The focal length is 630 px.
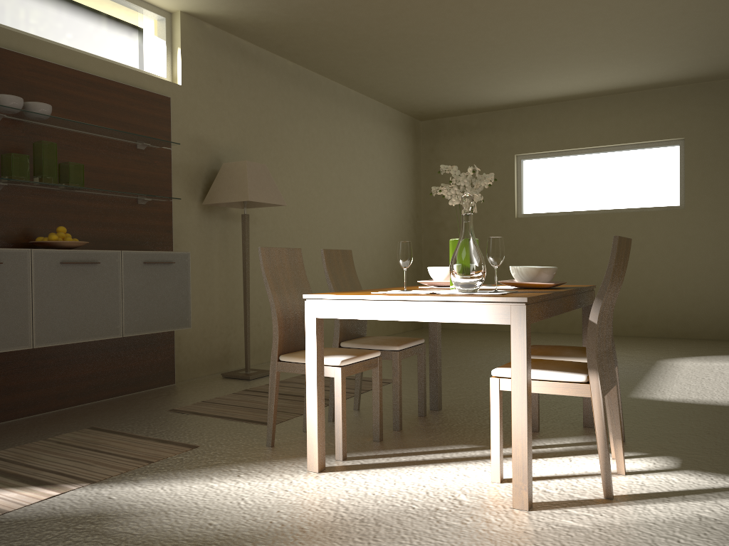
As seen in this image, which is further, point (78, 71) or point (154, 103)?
point (154, 103)

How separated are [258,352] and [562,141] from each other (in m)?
4.84

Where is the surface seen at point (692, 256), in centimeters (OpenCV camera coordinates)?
(385, -20, 741)

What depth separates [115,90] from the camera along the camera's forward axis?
4.50 m

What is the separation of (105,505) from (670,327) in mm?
6905

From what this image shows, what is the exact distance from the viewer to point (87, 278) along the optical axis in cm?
390

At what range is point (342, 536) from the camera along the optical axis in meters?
2.13

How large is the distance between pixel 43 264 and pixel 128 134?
3.76 ft

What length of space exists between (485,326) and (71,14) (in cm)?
621

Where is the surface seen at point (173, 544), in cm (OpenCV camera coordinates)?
(-63, 90, 209)

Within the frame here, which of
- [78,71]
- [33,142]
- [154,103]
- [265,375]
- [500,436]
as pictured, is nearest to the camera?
[500,436]

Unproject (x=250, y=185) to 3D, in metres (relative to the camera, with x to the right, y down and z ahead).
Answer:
(-0.91, -0.70, 5.05)

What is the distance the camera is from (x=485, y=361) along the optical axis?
594 cm

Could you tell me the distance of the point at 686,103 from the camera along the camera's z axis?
7411mm

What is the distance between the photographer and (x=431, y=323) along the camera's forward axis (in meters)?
3.97

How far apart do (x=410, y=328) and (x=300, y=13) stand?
475 centimetres

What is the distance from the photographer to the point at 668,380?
4.86 meters

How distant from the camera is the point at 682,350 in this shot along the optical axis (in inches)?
255

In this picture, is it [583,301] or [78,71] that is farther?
[78,71]

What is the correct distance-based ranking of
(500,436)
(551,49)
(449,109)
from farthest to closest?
(449,109) → (551,49) → (500,436)

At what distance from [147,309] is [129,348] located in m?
0.47

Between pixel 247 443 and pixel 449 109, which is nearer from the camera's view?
pixel 247 443

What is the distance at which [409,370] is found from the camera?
18.1 ft
